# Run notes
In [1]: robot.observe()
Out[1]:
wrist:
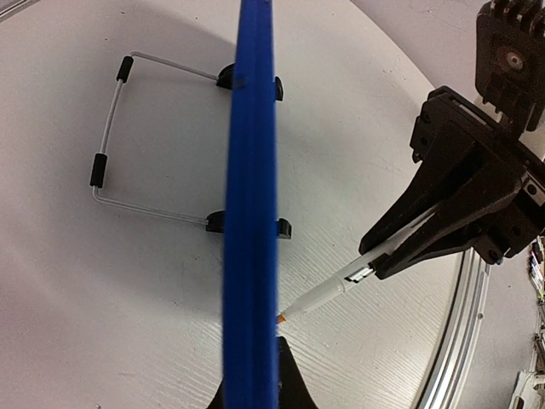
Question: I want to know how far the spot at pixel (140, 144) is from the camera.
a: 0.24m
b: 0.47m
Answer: a

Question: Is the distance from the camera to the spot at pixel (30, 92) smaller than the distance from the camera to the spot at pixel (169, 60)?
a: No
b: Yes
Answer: b

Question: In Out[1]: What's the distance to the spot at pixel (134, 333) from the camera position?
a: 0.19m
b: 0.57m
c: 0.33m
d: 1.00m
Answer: a

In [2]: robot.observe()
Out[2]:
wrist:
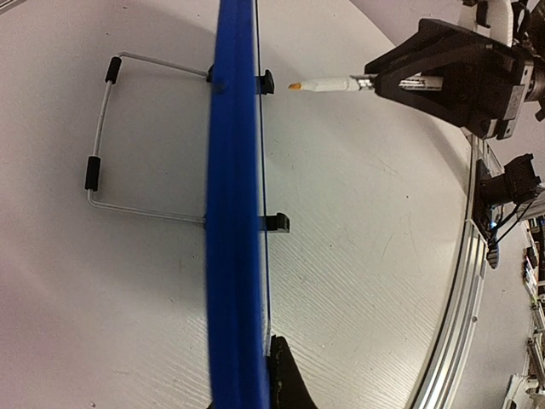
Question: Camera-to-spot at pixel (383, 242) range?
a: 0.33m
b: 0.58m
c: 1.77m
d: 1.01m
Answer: a

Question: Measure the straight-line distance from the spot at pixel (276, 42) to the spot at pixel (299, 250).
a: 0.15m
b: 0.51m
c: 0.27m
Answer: c

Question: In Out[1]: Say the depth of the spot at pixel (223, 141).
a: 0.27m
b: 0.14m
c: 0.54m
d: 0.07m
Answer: a

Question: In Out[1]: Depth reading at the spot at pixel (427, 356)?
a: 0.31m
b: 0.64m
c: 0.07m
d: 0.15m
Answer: a

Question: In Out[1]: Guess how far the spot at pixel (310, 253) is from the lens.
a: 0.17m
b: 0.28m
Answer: b

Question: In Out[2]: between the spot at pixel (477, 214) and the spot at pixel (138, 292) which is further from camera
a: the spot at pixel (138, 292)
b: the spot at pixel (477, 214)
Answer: b

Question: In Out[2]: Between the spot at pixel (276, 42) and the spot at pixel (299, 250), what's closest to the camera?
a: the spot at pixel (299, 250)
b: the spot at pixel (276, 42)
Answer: a

